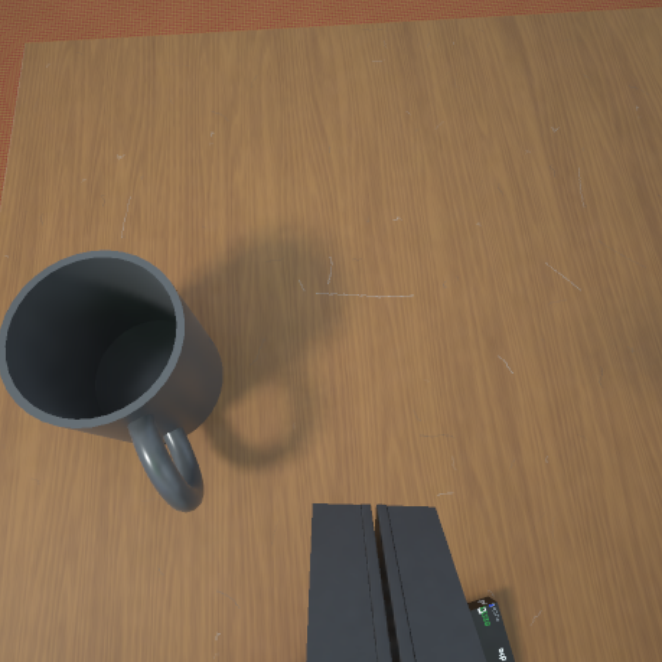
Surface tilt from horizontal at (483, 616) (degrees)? 11
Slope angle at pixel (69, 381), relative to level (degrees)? 90
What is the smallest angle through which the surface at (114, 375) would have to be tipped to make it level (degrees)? 0
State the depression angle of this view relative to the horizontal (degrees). 73
